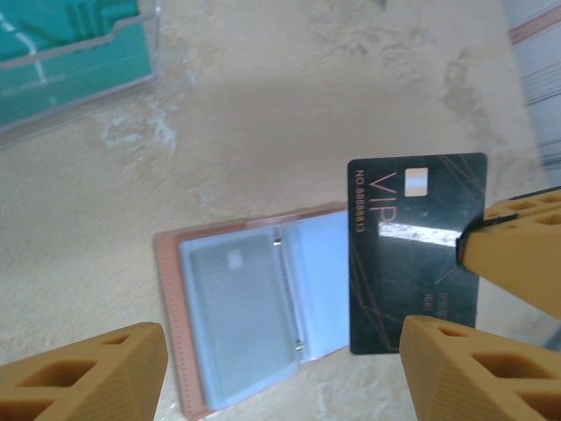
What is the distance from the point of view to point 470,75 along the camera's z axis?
1.435 ft

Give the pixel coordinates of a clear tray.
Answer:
[70, 60]

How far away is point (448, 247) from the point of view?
0.137m

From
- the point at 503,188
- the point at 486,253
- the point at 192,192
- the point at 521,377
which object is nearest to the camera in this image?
the point at 521,377

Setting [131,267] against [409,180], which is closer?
[409,180]

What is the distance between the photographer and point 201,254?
0.656 ft

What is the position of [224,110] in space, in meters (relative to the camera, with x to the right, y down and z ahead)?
(-0.036, -0.067, 0.233)

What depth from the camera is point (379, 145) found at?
31.6 cm

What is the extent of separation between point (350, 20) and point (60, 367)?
0.347 meters

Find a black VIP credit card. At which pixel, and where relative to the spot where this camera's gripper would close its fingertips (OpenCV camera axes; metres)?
(411,251), offset (0.054, -0.017, 0.045)

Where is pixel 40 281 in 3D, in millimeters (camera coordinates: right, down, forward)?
(-114, 36, 163)

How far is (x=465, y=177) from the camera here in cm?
13.2

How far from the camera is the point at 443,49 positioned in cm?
41.1

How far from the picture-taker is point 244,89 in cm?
24.5

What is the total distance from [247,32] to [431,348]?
248 mm

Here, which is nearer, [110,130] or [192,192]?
[110,130]

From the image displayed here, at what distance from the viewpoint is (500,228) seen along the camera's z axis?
13.0cm

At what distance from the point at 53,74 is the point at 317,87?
0.191 metres

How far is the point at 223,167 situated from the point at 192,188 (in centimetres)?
2.6
